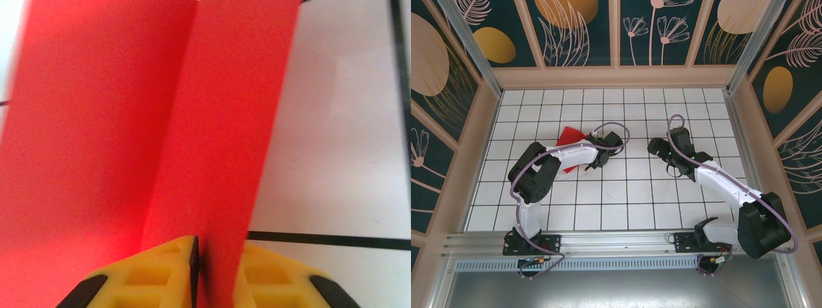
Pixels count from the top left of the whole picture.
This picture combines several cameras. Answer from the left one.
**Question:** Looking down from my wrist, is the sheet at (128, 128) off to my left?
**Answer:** Yes.

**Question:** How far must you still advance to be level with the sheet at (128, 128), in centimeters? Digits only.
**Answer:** 6.8

